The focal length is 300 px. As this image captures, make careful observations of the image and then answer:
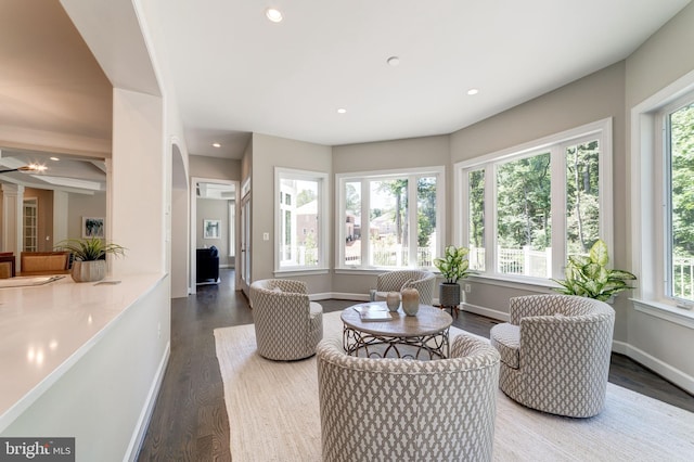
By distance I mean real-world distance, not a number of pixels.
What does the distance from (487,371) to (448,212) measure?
13.8 ft

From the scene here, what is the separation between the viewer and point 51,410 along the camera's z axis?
86cm

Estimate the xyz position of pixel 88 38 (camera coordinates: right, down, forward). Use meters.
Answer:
(-1.58, -1.18, 1.83)

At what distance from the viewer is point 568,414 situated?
1985 mm

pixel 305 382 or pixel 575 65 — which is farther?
pixel 575 65

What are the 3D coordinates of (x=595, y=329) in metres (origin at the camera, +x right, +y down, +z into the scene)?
(1.63, 0.64, 1.96)

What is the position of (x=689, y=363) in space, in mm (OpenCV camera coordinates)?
(2702, 1049, 2363)

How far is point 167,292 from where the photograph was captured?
9.89 feet

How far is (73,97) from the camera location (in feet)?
11.2

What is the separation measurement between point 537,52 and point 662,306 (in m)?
2.55

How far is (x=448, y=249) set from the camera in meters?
4.64

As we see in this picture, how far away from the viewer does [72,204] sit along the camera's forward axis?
29.5 feet

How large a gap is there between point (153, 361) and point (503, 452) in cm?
248

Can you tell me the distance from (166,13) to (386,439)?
3.11m

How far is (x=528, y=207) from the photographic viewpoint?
4.07 metres

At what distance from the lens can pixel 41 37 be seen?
7.66ft

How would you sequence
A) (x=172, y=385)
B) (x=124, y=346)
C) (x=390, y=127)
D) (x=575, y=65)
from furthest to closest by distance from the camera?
1. (x=390, y=127)
2. (x=575, y=65)
3. (x=172, y=385)
4. (x=124, y=346)

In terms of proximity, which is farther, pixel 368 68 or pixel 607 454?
pixel 368 68

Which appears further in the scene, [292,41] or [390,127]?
[390,127]

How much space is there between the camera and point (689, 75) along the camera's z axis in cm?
234

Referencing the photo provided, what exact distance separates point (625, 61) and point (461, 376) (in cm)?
377

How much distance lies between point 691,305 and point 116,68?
4852 millimetres

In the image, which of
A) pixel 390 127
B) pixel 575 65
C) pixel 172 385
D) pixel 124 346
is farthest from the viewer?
pixel 390 127
